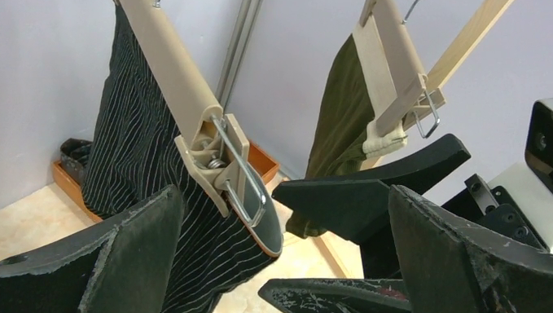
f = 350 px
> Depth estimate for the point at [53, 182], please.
Maybe 0.630 m.
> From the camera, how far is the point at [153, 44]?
About 0.198 m.
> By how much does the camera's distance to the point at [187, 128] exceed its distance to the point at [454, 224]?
0.076 m behind.
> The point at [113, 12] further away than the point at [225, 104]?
no
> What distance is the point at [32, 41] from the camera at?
The camera is 0.454 m from the point at [32, 41].
